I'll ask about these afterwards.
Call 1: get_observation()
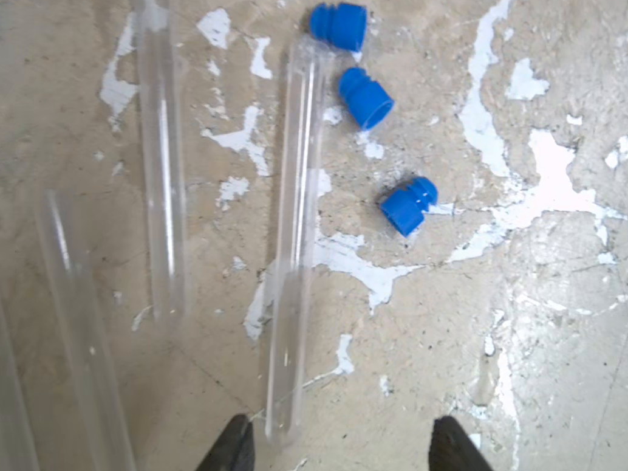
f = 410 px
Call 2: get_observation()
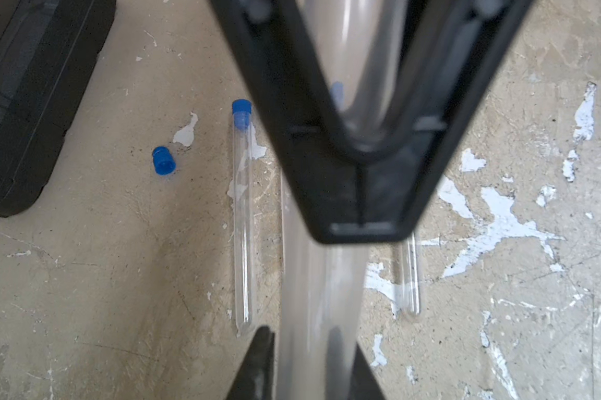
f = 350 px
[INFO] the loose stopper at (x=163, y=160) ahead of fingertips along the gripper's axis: 18.8 centimeters
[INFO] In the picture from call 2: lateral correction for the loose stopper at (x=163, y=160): Left
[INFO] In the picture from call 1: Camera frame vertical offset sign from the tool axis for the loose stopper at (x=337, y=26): Up
